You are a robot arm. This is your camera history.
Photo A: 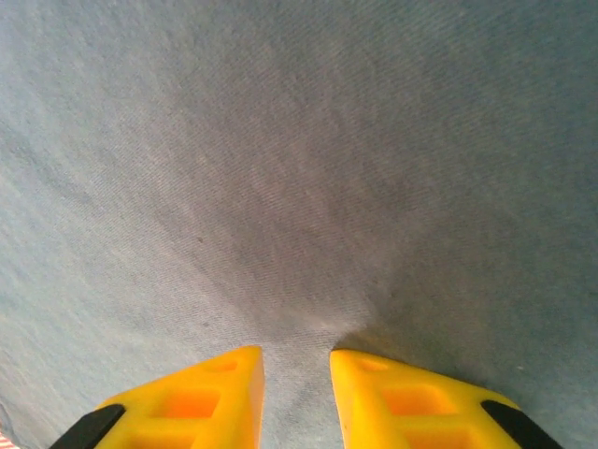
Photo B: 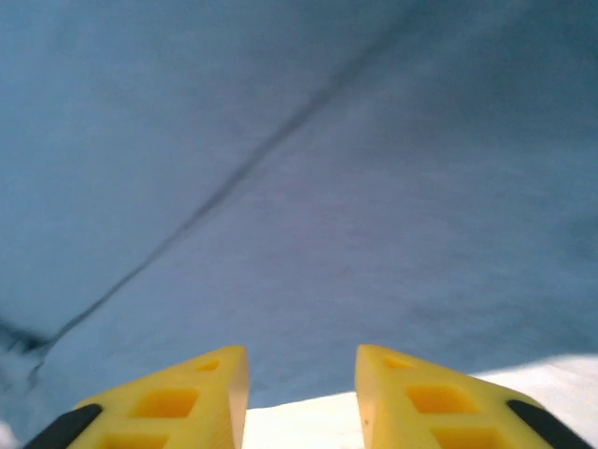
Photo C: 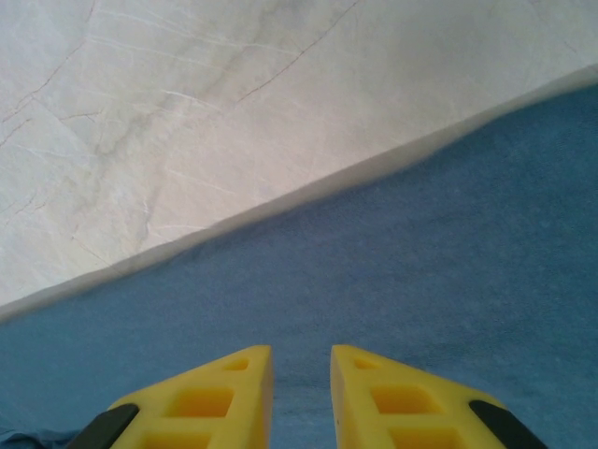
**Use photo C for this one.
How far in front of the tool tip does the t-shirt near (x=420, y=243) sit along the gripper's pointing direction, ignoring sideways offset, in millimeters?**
Something like 55mm.

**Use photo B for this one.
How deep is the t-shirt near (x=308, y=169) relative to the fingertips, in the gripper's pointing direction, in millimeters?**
78mm.

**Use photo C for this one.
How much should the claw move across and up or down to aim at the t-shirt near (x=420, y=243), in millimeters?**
46mm to the right and 5mm up.

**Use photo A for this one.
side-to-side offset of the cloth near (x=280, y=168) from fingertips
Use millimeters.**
My estimate is 4mm to the left.

